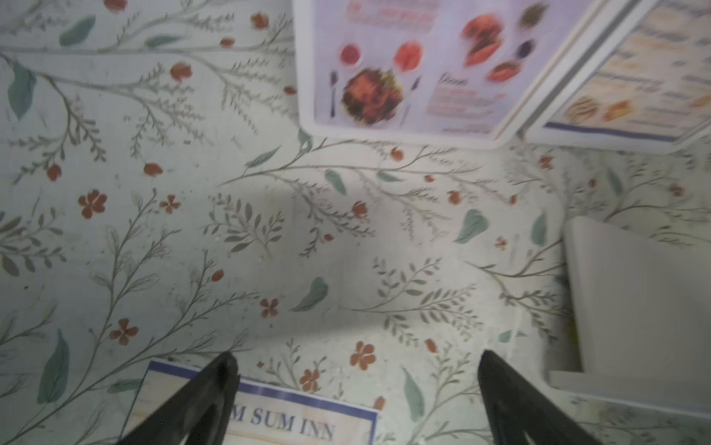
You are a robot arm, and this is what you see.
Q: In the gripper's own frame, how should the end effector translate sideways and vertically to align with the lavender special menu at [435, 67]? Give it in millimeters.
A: The gripper should go 47 mm to the right and 98 mm up.
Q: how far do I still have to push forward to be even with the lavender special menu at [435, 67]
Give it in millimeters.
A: It's 104 mm.
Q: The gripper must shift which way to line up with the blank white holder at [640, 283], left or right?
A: I'd say right.
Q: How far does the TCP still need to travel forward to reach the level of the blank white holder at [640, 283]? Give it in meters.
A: 0.097 m along the approach axis.
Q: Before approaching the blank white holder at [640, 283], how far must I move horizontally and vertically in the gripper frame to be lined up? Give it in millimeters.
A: The alignment correction needed for the blank white holder at [640, 283] in the end effector's frame is 233 mm to the right and 45 mm down.
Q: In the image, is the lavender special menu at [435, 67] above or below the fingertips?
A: In the image, the lavender special menu at [435, 67] is above the fingertips.
